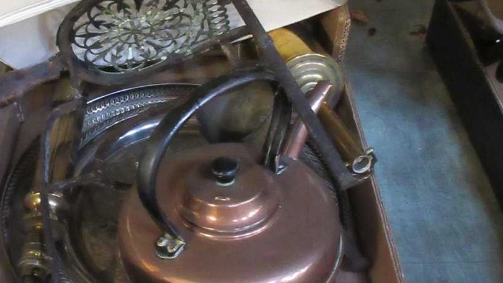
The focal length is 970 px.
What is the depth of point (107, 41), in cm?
114.1
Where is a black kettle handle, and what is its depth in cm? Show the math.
Position in the image: (173, 127)
Edges: (142, 202), (233, 71)
Size in the image = √((233 − 142)² + (202 − 71)²) = 160 px
Actual size ≈ 12.7 cm
Distance from the camera = focal length × actual size ÷ size in the image = 970 × 12.7 ÷ 160 = 77.0 cm
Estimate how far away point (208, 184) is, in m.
0.81
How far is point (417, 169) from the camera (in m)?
1.22
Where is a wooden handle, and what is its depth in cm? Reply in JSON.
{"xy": [8, 88], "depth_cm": 107.3}
